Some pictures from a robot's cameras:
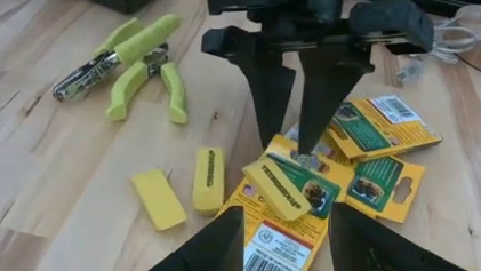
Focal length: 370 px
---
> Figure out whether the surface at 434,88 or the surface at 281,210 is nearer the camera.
the surface at 281,210
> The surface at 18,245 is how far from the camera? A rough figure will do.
24 centimeters
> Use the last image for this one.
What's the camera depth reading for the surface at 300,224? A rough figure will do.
26 centimeters
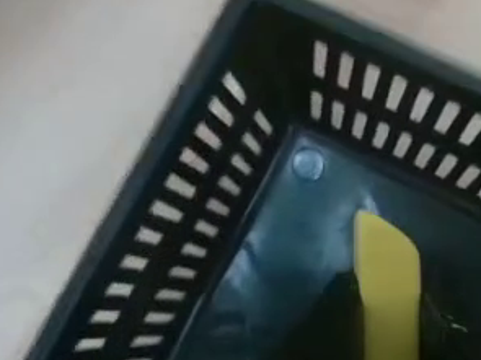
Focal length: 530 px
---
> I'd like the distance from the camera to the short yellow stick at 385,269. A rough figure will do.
9 centimeters
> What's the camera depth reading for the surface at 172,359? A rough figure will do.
17 centimeters
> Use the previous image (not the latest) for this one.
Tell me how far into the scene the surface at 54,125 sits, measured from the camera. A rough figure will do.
31 centimeters
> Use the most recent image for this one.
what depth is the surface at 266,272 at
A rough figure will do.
16 centimeters
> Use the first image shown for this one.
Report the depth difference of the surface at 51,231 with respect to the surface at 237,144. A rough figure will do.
-7 centimeters
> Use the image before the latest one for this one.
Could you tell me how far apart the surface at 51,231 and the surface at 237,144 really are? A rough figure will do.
15 centimeters
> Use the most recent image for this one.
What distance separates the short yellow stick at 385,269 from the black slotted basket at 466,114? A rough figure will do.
5 centimeters
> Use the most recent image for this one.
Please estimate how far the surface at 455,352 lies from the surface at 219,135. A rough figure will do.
9 centimeters
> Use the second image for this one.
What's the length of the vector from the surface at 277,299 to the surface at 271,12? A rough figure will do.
9 centimeters
